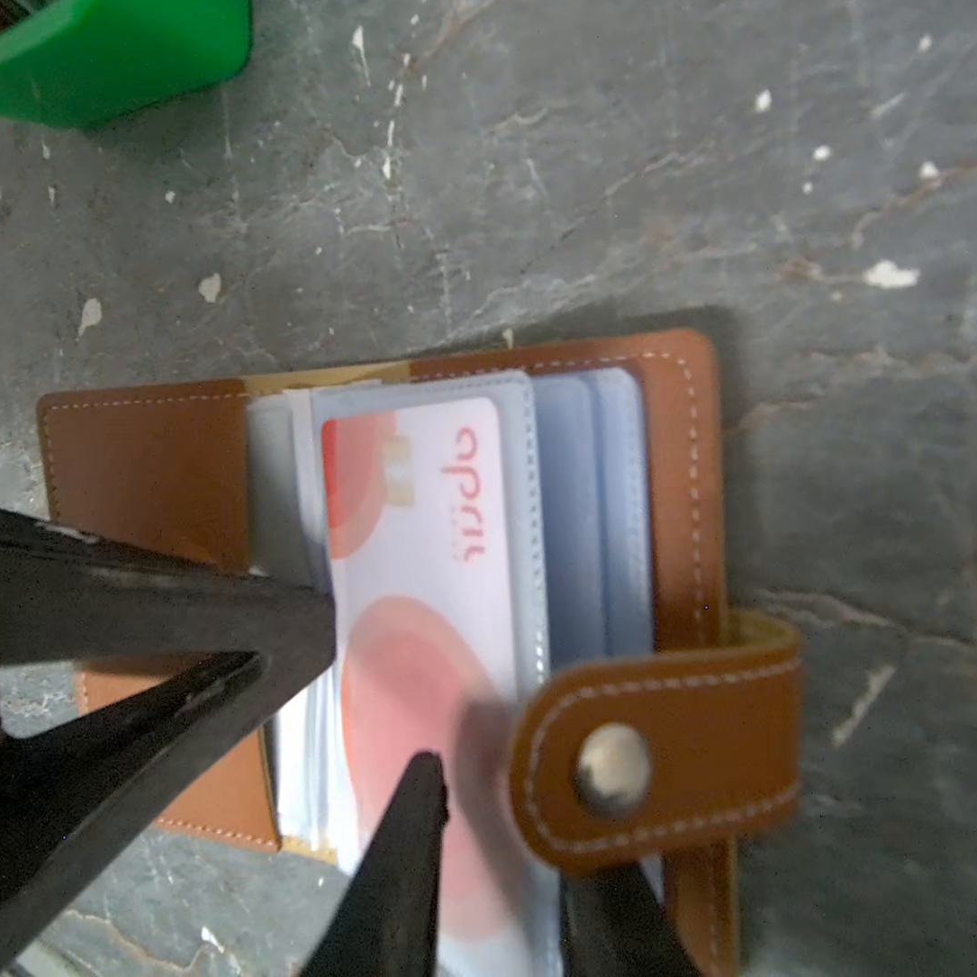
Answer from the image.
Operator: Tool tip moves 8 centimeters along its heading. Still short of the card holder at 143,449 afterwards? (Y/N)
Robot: N
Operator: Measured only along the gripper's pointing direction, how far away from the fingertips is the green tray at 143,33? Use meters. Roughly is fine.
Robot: Estimated 0.08 meters.
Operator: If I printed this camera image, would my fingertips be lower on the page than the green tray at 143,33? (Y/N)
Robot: Y.
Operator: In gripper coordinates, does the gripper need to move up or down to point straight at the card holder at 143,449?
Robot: In the end effector's frame, pointing straight at the card holder at 143,449 requires the gripper to move up.
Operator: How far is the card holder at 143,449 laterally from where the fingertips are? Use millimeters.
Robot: Roughly 81 millimeters left for the card holder at 143,449.
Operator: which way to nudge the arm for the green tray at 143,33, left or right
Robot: Should be left.
